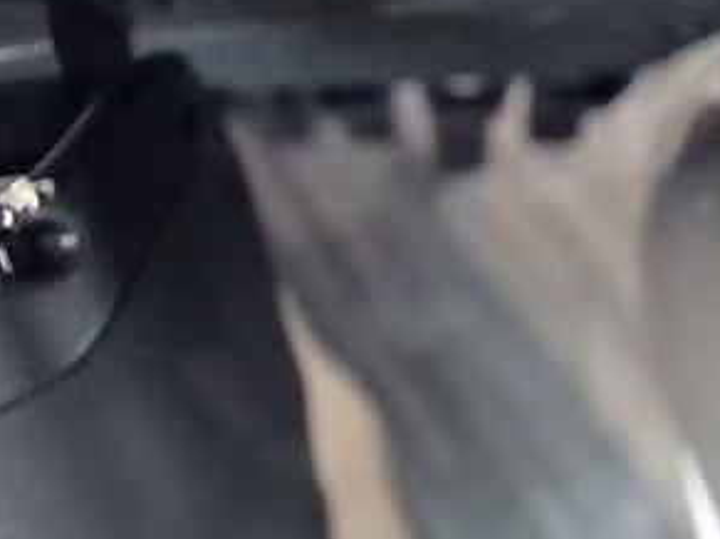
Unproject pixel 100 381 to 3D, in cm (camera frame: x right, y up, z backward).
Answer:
(-1.9, -0.8, -5.3)

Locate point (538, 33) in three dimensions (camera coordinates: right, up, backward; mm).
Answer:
(17, 23, -72)

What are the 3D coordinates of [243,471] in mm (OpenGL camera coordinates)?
(-10, -17, -65)

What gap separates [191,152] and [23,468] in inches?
1.12

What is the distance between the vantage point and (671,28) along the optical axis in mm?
71

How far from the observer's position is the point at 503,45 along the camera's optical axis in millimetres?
74

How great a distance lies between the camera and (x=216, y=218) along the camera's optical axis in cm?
6.6

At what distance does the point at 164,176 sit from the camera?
6.0cm

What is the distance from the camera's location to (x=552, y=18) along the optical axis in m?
0.07

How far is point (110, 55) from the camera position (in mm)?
60

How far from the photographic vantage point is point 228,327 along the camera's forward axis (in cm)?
6.4

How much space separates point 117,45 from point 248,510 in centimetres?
4.2

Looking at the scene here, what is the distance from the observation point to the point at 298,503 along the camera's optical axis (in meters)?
0.07

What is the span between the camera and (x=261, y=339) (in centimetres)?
6.9
